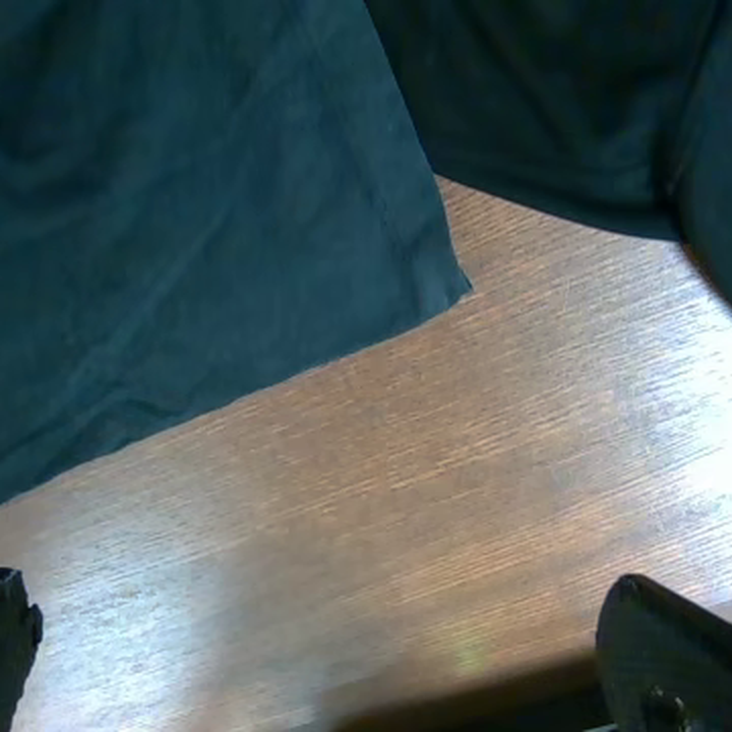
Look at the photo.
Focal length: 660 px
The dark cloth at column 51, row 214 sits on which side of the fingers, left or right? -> left
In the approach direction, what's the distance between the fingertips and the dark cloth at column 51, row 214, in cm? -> 20.7
